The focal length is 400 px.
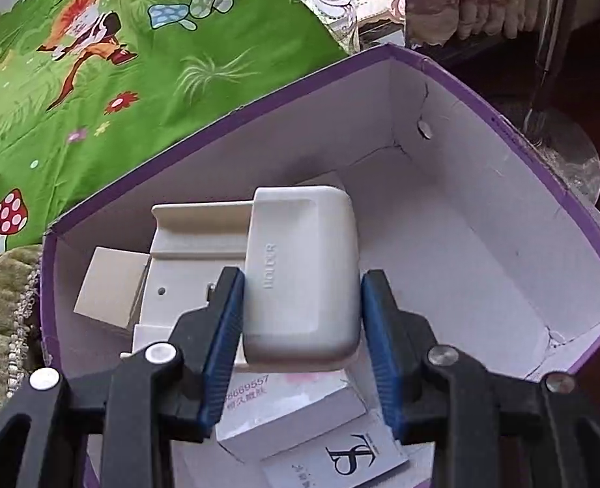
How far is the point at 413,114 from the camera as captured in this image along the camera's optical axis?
30.3 centimetres

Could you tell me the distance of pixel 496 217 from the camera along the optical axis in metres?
0.265

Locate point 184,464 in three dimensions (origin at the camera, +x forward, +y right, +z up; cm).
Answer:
(26.9, -8.7, -17.4)

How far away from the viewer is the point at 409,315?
100mm

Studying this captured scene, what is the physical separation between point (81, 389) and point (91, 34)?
500 millimetres

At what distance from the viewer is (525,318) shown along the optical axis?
26.4 cm

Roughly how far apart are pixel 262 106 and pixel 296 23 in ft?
0.291

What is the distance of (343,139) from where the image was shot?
1.066ft

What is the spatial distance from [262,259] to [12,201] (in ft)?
1.014

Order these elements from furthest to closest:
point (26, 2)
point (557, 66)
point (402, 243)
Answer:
point (557, 66), point (26, 2), point (402, 243)

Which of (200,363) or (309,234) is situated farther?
(309,234)

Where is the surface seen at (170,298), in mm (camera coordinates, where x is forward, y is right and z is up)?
(137, -46, -20)

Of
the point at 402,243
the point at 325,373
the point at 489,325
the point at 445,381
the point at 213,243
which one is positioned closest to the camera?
the point at 445,381

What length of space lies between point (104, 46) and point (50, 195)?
0.215 metres

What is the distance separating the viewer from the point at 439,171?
0.315 metres

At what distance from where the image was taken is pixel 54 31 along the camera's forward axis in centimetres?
45.0

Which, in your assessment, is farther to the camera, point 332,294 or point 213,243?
point 213,243

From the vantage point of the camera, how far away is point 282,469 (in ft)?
0.754

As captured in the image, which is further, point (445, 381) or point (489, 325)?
point (489, 325)

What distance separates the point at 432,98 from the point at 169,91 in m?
0.210

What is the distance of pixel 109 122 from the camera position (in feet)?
0.986

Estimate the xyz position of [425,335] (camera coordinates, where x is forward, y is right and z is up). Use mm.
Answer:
(92, 30, -23)

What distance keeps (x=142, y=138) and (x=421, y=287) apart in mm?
242
